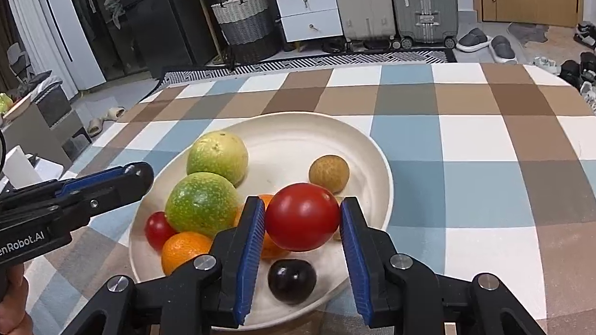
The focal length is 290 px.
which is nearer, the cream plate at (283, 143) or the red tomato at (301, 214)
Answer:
the red tomato
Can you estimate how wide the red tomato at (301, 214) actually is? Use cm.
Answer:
3.3 centimeters
